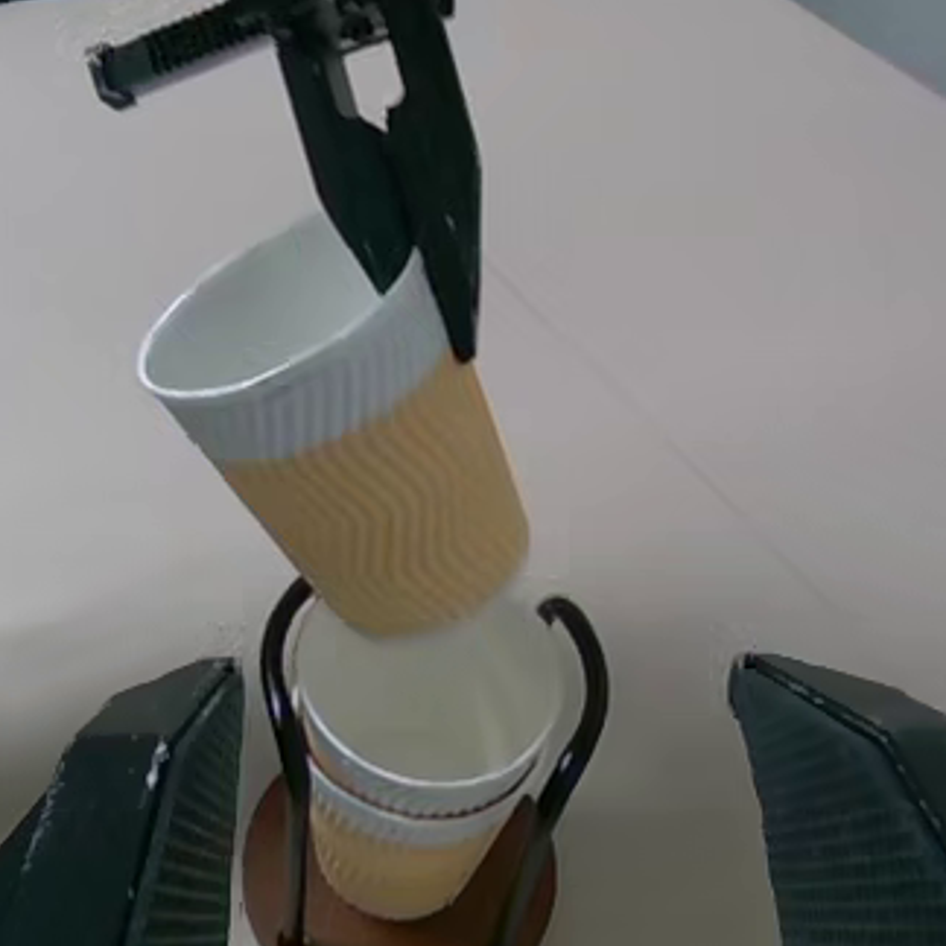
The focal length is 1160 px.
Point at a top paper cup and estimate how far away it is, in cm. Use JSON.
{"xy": [328, 398], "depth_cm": 21.7}
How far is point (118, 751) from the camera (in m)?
0.078
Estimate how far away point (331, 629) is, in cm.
28.8
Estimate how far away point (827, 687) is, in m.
0.092
